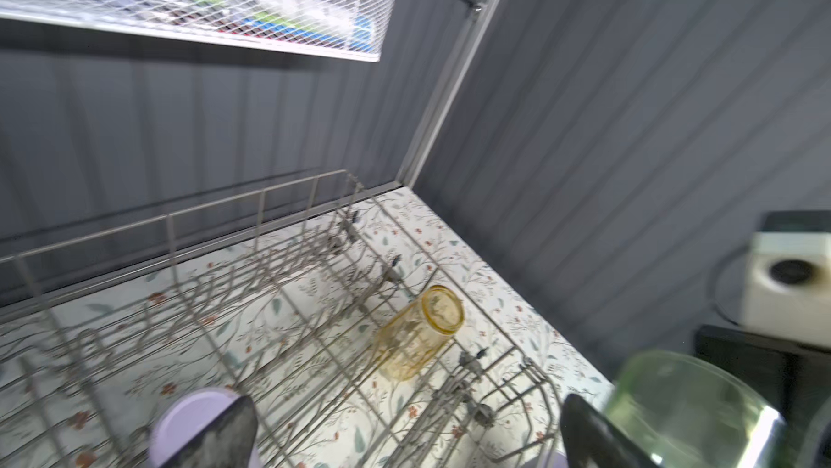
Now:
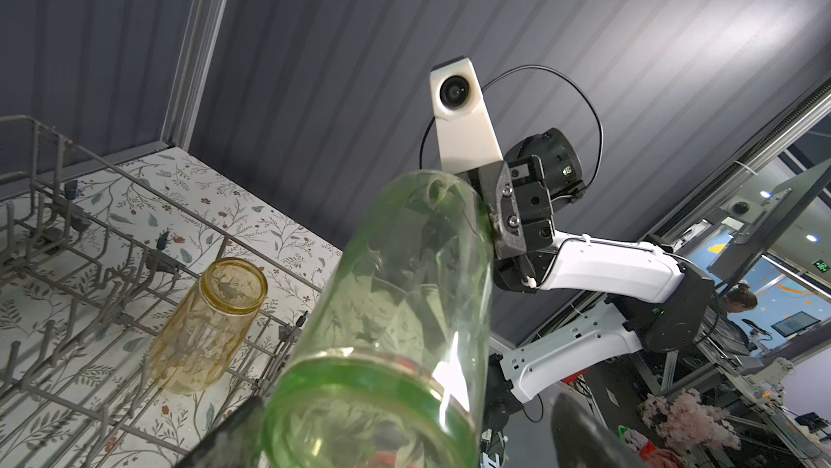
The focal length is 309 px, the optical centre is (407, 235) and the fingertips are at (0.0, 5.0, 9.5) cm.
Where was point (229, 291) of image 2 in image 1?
[434, 312]
